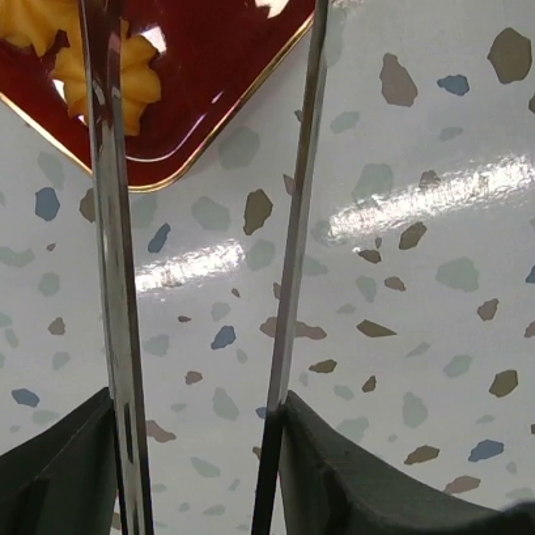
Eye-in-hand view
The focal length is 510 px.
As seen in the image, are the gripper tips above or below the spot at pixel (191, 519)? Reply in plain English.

In the image, the gripper tips are above the spot at pixel (191, 519).

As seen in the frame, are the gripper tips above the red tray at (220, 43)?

No.

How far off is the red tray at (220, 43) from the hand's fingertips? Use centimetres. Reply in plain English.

From the end effector fingertips to the red tray it is 13.4 centimetres.

